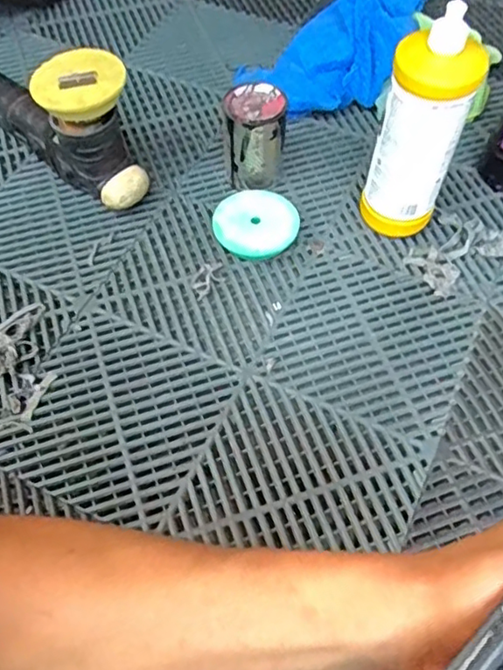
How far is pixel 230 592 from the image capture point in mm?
244

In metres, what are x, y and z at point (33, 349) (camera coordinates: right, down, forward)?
(-0.228, 0.015, 0.620)

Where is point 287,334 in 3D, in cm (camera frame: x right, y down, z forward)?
(3.8, 0.0, 64.5)

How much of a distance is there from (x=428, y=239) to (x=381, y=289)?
0.096 m

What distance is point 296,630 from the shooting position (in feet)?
0.771

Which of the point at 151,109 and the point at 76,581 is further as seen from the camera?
the point at 151,109

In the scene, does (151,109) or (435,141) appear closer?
(435,141)

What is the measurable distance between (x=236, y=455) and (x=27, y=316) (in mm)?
273

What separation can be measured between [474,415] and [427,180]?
9.84 inches

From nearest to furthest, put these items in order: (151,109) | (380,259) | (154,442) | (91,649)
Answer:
(91,649) < (154,442) < (380,259) < (151,109)

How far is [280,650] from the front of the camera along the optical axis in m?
0.237

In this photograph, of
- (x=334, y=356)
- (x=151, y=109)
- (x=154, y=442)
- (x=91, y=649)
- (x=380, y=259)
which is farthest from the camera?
(x=151, y=109)

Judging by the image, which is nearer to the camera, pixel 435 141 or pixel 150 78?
pixel 435 141

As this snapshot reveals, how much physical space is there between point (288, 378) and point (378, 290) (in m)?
0.154

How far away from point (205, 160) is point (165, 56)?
23.6 cm

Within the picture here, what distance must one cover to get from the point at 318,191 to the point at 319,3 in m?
0.427

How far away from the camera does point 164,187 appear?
76.8 cm

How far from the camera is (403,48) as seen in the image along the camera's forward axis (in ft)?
1.891

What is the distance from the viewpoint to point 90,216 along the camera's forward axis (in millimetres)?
733

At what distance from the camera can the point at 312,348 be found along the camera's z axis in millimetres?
635

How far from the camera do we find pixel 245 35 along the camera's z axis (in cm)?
93.8

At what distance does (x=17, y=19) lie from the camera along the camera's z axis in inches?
37.37

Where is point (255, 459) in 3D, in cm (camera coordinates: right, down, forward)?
(0.4, 11.9, 56.7)
